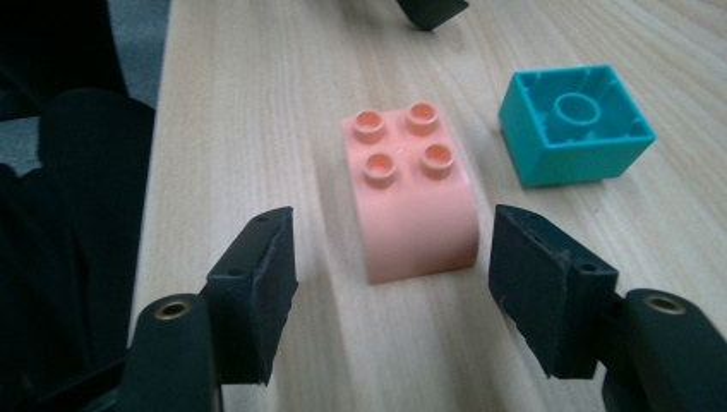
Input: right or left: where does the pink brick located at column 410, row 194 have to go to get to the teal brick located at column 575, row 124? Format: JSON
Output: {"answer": "right"}
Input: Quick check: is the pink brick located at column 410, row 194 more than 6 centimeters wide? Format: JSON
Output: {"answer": false}
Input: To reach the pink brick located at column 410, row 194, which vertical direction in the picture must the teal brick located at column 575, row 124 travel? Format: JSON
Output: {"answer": "down"}
